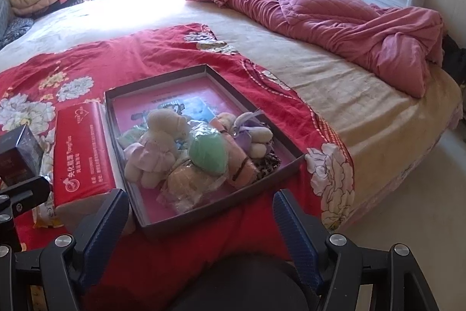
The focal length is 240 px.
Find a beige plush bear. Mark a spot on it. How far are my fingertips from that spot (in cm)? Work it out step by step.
Where the fingertips would meet: at (205, 194), depth ≈ 12.9 cm
Beige plush bear: at (151, 158), depth ≈ 27.8 cm
Forward = object depth - fingertip depth = 27.8 - 12.9 = 14.9 cm
Right of the fingertips ≈ -6.4 cm
Down from the fingertips ≈ -0.2 cm
Distance = √(forward² + right² + down²) = √(14.9² + (-6.4)² + (-0.2)²) = 16.2 cm
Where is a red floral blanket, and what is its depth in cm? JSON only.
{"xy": [146, 272], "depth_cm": 22.9}
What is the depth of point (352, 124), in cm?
38.8
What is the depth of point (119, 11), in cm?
110.3
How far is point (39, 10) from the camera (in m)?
1.43
